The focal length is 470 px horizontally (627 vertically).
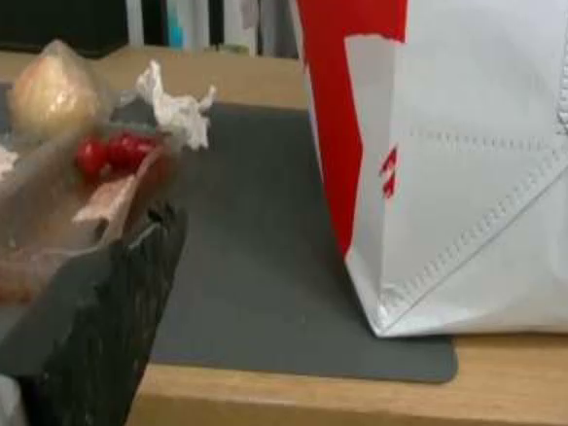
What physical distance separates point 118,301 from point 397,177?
0.19 metres

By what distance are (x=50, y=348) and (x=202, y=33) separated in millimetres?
1523

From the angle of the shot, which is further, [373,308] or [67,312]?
[373,308]

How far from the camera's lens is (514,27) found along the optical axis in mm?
228

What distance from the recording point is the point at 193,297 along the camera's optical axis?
31.1 centimetres

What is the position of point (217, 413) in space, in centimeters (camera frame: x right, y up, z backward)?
(-3.4, -7.9, -25.4)

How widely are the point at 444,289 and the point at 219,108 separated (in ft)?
1.28

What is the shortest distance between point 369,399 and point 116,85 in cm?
54.3

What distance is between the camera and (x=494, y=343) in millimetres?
280

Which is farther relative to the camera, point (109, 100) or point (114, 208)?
point (109, 100)

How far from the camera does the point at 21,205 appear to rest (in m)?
0.36

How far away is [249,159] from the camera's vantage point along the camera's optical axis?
0.48 meters

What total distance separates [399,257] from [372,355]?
1.82 inches

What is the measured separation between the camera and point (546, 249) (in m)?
0.25

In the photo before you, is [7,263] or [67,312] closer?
[67,312]

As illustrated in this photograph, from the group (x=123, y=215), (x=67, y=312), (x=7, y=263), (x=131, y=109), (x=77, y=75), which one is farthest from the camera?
(x=131, y=109)

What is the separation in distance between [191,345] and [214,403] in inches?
1.42

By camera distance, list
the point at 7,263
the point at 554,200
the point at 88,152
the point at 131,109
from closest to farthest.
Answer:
the point at 554,200, the point at 7,263, the point at 88,152, the point at 131,109

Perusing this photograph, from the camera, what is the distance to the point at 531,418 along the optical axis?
23.8cm

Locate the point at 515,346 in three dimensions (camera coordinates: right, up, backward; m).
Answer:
(0.144, -0.062, -0.277)

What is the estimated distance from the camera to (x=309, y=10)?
0.953ft

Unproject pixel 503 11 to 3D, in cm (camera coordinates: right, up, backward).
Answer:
(11.0, 7.6, -22.7)

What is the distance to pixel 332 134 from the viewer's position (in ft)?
0.97
